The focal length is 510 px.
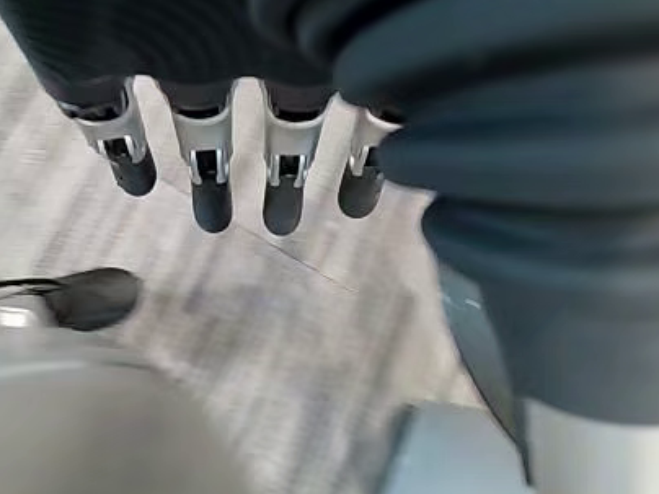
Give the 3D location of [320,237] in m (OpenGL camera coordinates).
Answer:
(-0.013, 0.012, -0.674)

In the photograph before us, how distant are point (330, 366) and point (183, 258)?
23.6 cm

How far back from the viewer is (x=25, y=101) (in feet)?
1.741

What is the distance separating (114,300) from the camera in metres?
0.509

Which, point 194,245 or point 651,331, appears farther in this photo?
point 194,245

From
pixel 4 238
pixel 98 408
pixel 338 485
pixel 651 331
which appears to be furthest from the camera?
pixel 338 485

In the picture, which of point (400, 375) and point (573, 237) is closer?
point (573, 237)

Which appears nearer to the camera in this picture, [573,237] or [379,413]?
[573,237]

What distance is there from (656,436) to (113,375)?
182mm

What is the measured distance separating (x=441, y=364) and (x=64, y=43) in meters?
0.721

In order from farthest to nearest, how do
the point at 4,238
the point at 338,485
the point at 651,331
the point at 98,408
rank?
the point at 338,485 → the point at 4,238 → the point at 98,408 → the point at 651,331

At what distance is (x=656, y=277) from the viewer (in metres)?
0.062

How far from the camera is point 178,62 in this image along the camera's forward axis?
9.0cm

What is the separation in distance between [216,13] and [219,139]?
0.083 meters

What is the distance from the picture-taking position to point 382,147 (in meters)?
0.079

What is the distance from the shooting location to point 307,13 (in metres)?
0.068

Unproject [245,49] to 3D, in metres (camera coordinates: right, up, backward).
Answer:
(-0.014, 0.032, -0.086)

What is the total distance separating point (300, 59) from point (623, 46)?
48mm

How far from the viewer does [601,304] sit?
0.065m

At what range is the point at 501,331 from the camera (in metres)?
0.078

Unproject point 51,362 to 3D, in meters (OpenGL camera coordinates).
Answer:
(-0.110, -0.046, -0.188)

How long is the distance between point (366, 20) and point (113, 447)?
0.520 feet

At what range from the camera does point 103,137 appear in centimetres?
14.8
